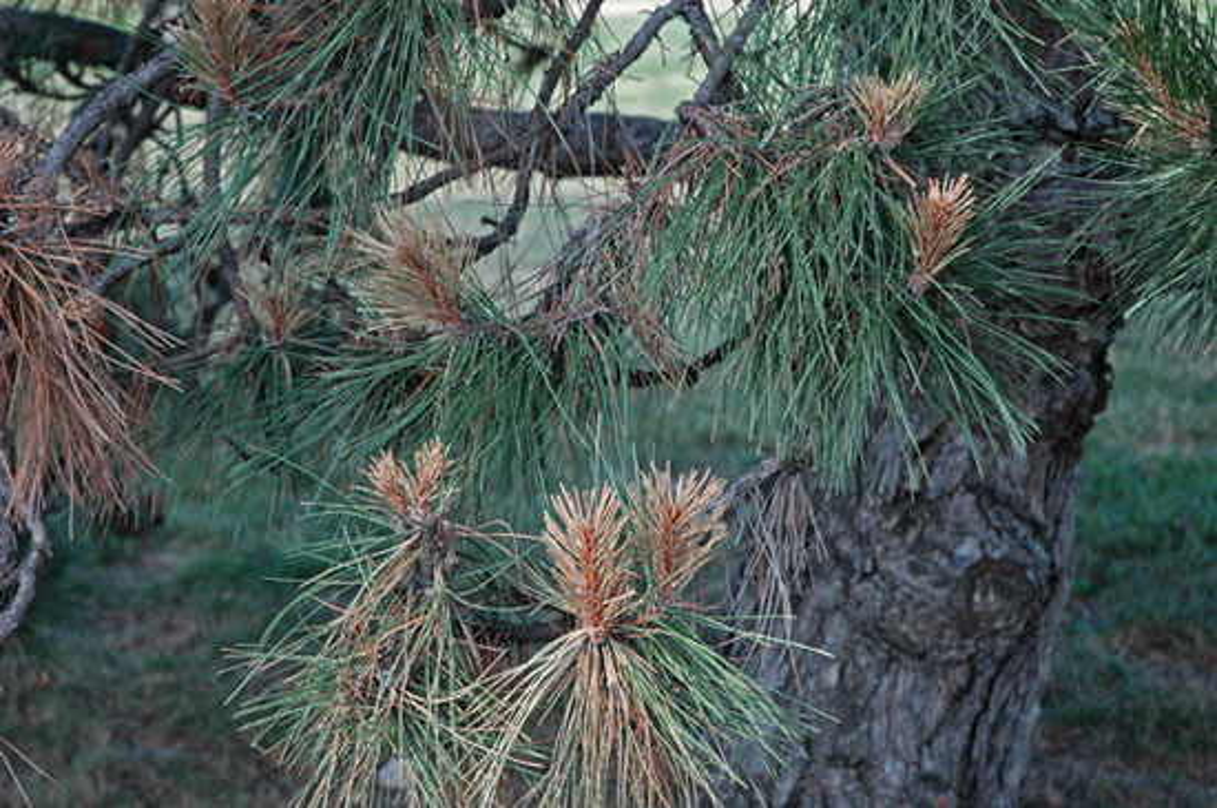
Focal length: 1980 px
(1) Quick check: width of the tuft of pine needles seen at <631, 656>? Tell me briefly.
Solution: Maybe 0.5 feet.
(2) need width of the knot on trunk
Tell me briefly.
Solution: My estimate is 0.2 feet.
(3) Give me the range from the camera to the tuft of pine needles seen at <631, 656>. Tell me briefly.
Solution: Looks like 3.1 feet.
